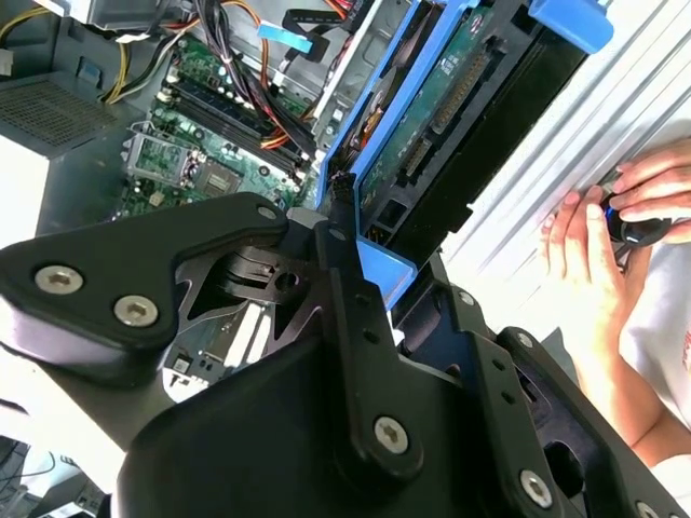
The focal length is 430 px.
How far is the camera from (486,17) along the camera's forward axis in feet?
0.343

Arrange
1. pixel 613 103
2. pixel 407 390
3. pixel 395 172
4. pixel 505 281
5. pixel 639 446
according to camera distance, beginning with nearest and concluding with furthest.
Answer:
1. pixel 407 390
2. pixel 395 172
3. pixel 613 103
4. pixel 505 281
5. pixel 639 446

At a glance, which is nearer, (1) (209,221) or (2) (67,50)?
(1) (209,221)

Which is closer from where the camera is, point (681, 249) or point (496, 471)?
point (496, 471)

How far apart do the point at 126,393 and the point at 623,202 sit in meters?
0.473

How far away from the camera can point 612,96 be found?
406 mm

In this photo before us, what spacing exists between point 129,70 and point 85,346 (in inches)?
17.37

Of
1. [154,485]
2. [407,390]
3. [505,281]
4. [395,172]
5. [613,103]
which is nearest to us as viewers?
[154,485]

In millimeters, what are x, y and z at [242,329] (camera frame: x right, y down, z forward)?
(-117, 84, 495)

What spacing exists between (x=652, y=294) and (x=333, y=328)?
695 millimetres

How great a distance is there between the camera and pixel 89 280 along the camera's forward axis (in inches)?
2.63

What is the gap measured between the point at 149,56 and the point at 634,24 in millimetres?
446

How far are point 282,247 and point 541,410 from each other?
0.247ft

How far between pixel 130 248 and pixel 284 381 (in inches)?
1.44

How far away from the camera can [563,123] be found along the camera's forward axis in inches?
16.59

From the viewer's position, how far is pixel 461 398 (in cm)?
8.7

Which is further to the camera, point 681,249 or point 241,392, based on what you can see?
point 681,249

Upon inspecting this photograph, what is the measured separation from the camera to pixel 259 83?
35.7cm

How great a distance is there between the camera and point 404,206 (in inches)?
4.99

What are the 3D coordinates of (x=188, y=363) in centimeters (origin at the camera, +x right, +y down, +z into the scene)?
(-15.0, 10.3, 41.2)

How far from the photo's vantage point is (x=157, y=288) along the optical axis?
0.072 metres

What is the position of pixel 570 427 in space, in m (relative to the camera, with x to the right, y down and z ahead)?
(0.050, 0.038, 0.094)

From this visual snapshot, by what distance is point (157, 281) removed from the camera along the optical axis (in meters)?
0.073
